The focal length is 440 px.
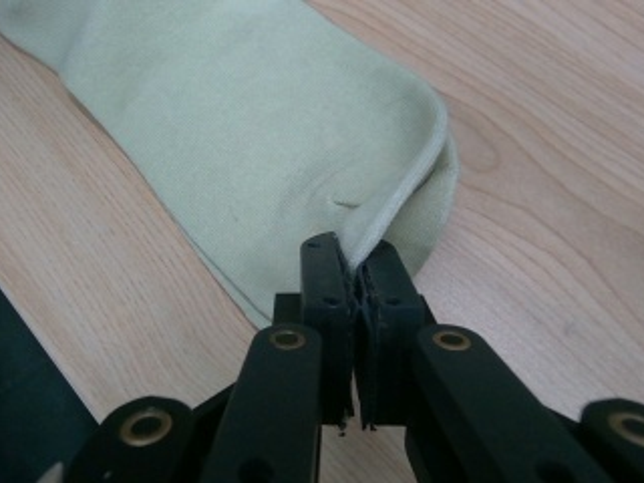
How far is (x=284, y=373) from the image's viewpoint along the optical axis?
61mm

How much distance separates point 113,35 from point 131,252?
76 mm

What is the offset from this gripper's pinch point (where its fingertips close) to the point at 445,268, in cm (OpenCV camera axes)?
(2.9, 0.1, 0.8)

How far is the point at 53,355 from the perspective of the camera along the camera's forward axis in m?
0.123

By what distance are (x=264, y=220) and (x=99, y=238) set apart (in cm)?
5.8

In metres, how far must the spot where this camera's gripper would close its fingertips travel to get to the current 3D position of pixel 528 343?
0.053

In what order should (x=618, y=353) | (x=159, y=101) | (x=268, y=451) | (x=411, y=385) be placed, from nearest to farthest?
(x=268, y=451)
(x=411, y=385)
(x=618, y=353)
(x=159, y=101)

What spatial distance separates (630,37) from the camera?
0.447 feet

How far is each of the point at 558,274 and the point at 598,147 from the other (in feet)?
0.132

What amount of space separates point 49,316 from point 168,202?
0.049m

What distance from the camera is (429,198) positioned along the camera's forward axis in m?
0.103

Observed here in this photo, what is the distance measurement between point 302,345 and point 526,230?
0.276 ft

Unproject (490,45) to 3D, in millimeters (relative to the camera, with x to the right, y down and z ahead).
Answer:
(53, -62, 139)

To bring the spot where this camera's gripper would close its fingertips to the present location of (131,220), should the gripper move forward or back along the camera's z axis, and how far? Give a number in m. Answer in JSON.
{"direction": "forward", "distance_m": 0.020}

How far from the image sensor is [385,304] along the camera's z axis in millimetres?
73

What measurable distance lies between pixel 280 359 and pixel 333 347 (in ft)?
0.043

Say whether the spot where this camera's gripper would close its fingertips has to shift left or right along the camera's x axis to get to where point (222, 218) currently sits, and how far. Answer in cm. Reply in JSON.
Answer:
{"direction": "left", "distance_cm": 3.1}

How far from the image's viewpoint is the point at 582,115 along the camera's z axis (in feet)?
0.430

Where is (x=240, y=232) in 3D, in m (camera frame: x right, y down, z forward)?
(-0.021, -0.002, 0.111)

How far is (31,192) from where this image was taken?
13.8cm

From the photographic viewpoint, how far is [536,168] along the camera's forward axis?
0.128 metres

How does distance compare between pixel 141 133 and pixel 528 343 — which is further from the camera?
pixel 141 133

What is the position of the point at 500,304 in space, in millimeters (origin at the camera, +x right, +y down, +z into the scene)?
(48, 17, 119)

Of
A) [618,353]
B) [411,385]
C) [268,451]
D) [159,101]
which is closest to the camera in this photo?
[268,451]

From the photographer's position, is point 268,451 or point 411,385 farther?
point 411,385

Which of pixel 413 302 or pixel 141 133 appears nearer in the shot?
pixel 413 302

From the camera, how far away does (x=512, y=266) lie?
121 mm
